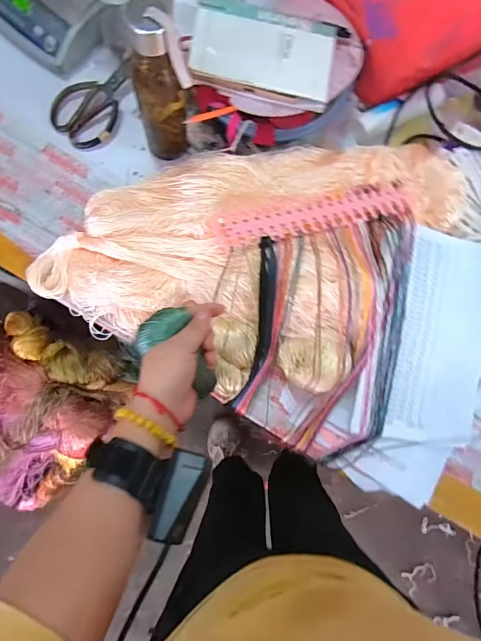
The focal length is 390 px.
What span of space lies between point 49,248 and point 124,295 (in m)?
0.142

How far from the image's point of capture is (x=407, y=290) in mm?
541

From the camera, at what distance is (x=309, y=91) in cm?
55.8

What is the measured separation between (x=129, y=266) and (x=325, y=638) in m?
0.439

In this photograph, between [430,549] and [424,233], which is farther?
[430,549]

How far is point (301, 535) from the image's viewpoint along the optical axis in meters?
1.013

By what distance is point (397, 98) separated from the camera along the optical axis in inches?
25.56

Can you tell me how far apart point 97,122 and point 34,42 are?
0.151m

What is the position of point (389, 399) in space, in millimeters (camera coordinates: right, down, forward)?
(206, 110, 545)

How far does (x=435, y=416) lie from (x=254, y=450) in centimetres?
67.0

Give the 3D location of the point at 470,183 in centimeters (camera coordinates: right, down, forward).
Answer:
(35.1, -21.0, 59.9)

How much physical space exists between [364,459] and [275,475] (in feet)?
1.733

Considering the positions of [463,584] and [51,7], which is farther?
[463,584]

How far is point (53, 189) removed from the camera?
60.0 centimetres

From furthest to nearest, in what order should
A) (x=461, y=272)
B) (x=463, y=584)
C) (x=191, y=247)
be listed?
(x=463, y=584) > (x=461, y=272) > (x=191, y=247)

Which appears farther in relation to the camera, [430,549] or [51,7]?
[430,549]

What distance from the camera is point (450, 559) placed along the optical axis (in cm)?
125.4

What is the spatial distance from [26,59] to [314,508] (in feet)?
3.720

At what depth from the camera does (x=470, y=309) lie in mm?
609

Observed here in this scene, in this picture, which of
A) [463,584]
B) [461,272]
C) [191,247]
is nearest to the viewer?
[191,247]

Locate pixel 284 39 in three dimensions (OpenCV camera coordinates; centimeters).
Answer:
(6.3, -39.9, 55.9)

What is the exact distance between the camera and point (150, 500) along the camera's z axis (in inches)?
12.32

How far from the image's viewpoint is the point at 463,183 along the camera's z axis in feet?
1.940
